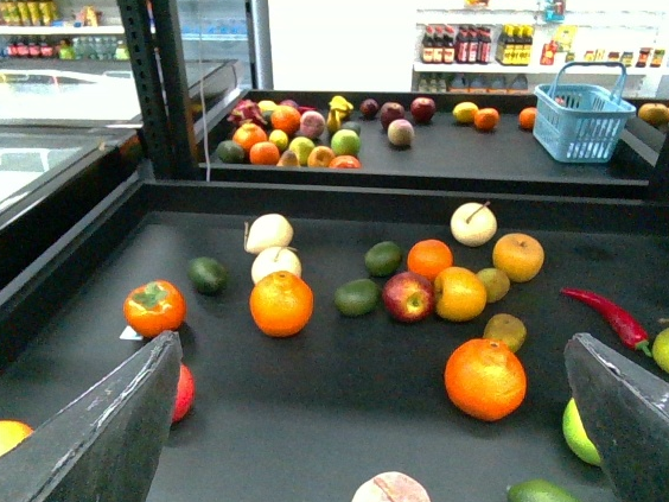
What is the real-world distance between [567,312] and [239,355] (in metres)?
0.538

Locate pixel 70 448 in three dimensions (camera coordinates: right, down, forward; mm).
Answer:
(-38, 28, 68)

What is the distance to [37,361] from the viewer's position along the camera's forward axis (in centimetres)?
69.8

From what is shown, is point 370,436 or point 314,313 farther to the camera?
point 314,313

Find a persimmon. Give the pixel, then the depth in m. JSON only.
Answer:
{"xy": [155, 307], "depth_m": 0.704}

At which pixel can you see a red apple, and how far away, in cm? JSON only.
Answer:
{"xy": [409, 296], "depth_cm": 74.1}

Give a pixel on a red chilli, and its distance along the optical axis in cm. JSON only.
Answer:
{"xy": [610, 316], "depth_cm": 75.5}

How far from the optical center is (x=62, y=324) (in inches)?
30.17

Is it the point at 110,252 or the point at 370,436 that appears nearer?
the point at 370,436

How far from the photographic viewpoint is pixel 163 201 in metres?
1.099

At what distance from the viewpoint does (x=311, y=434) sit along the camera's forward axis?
59.2cm

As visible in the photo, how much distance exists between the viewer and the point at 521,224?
102.2 centimetres

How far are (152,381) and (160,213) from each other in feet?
3.555

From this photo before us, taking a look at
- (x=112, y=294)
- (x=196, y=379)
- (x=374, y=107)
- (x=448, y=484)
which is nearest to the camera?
(x=448, y=484)

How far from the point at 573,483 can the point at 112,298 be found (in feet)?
2.444

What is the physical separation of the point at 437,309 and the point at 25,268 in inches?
26.67

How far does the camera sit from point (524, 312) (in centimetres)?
78.5

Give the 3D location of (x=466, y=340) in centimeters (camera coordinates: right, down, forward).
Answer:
(20.4, 13.8, 73.4)

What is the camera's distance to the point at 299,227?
1.037 metres

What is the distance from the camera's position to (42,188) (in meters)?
0.840
